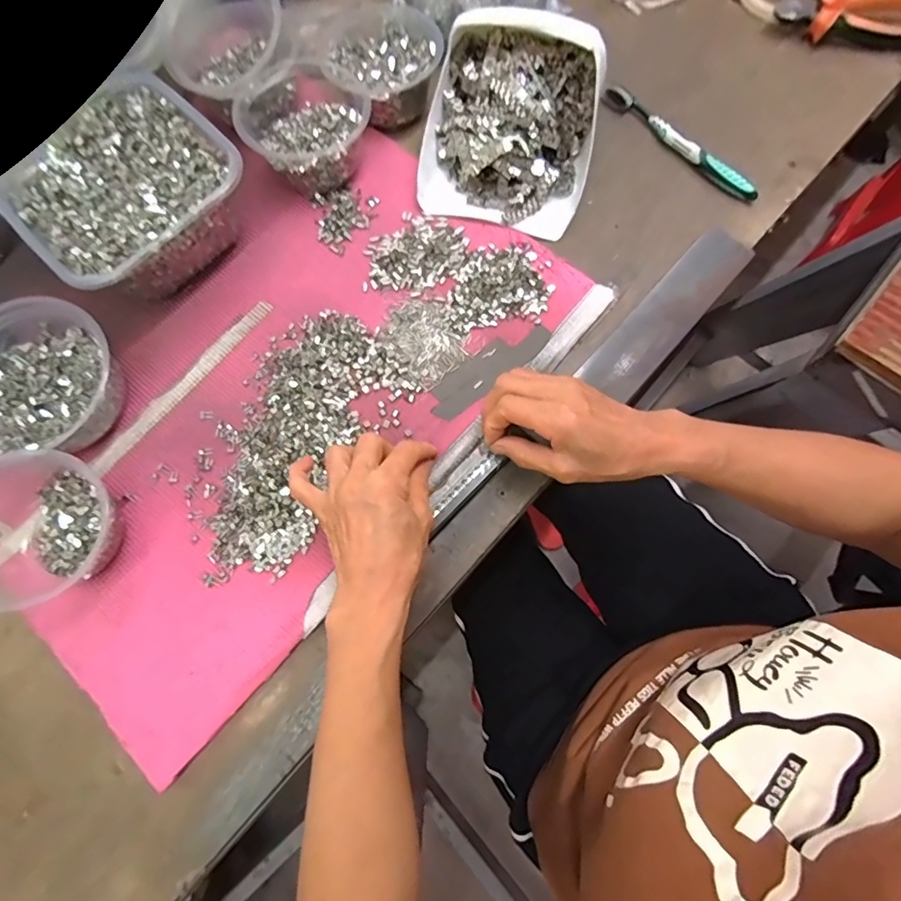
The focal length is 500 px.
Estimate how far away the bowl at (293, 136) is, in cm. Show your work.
Opposite edges: (253, 86), (357, 167)
True size parallel to the image plane ≈ 12.4 cm
Apparent size = √((357 − 253)² + (167 − 86)²) = 132 px
Distance from the camera = focal length × true size / apparent size = 500 × 12.4 / 132 = 47.0 cm
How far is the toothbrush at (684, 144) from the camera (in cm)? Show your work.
Opposite edges: (605, 88), (755, 199)
True size parallel to the image plane ≈ 18.3 cm
Apparent size = √((755 − 605)² + (199 − 88)²) = 187 px
Distance from the camera = focal length × true size / apparent size = 500 × 18.3 / 187 = 48.9 cm
